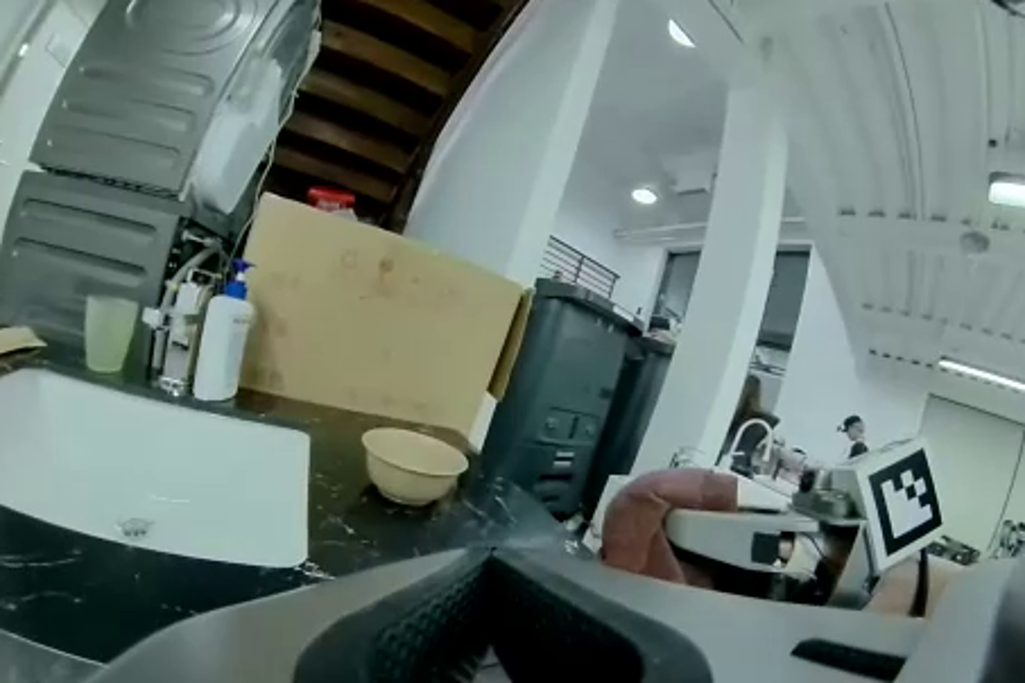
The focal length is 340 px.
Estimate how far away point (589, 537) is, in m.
0.915
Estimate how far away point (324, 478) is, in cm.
34.1
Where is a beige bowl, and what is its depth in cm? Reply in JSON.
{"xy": [415, 476], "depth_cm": 32.5}
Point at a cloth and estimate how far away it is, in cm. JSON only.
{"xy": [634, 539], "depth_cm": 22.0}
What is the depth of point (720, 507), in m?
0.209
